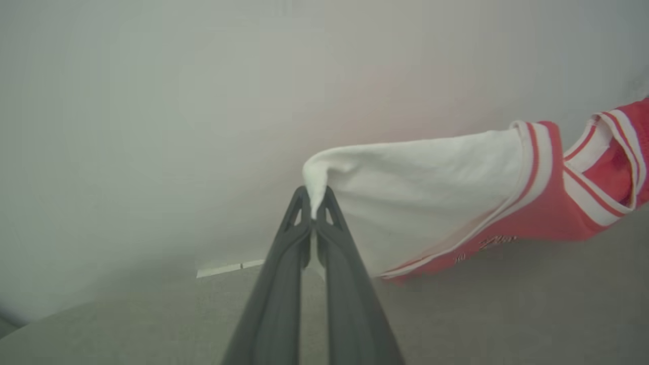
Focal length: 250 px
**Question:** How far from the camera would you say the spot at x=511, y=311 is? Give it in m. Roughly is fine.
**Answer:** 0.22 m, roughly.

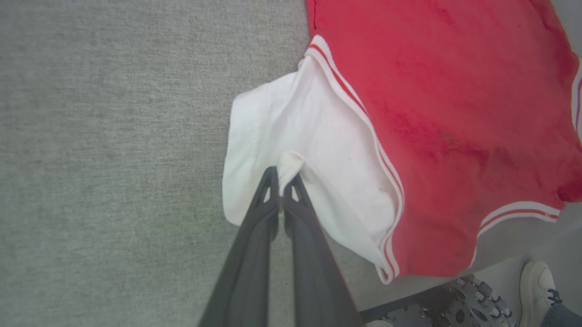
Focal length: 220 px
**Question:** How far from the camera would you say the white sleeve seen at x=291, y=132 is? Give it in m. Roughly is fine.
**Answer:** 0.13 m, roughly.

